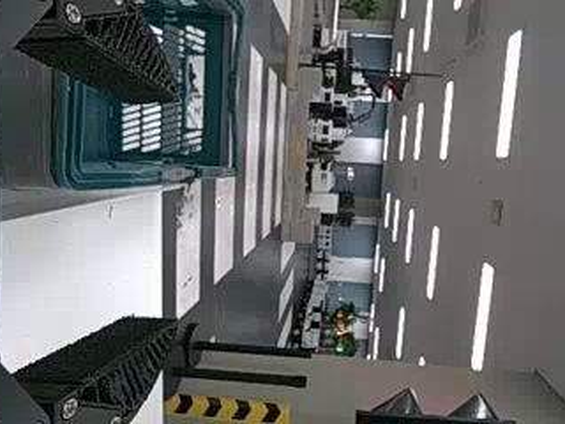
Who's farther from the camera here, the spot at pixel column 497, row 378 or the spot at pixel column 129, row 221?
the spot at pixel column 497, row 378
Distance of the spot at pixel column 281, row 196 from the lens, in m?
6.48 meters
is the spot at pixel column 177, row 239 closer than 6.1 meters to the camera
yes
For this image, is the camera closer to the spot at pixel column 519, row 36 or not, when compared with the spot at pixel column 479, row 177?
yes
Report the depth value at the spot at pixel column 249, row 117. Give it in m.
4.12 meters
